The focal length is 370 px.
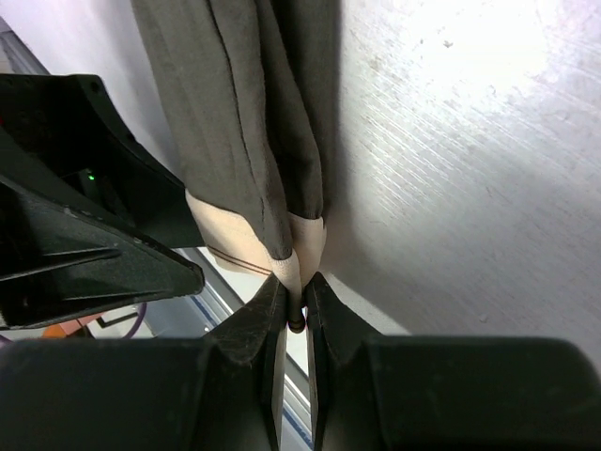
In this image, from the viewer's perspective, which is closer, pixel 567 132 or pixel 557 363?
pixel 557 363

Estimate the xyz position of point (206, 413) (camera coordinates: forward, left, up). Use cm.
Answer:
(3.3, 0.8, -1.7)

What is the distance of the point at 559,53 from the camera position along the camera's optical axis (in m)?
0.065

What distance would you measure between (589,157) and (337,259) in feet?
0.302

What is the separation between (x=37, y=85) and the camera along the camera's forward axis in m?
0.182

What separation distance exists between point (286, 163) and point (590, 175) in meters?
0.077

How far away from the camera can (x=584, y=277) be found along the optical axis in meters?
0.079

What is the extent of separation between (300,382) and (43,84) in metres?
0.234

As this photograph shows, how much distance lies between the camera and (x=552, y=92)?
0.224 ft

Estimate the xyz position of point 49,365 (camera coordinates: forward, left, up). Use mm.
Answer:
(32, 22, -12)

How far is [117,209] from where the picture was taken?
0.210 meters

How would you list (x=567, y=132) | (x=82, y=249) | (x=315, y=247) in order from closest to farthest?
(x=567, y=132) → (x=315, y=247) → (x=82, y=249)

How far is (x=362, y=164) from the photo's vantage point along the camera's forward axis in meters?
0.113

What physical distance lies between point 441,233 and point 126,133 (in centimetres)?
18.1

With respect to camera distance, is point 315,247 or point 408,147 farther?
point 315,247

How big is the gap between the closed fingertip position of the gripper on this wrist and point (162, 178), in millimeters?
97

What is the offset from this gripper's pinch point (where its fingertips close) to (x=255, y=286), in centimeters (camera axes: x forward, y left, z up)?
(8.0, 2.3, -1.9)

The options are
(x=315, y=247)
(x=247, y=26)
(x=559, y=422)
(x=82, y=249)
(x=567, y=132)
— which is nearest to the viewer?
(x=559, y=422)

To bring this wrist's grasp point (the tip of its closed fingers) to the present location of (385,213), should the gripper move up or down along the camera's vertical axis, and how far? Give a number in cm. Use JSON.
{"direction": "up", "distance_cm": 2.2}

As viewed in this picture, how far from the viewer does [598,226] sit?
0.239 ft

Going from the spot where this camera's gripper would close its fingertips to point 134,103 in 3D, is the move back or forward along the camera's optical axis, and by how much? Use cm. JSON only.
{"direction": "forward", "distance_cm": 9.1}

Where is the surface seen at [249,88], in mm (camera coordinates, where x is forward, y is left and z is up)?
(101, 14, 37)

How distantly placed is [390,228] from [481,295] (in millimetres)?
32

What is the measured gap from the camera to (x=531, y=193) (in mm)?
80

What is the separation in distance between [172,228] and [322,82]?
0.451ft

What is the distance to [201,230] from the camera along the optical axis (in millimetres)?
172

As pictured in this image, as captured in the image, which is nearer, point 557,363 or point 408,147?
point 557,363
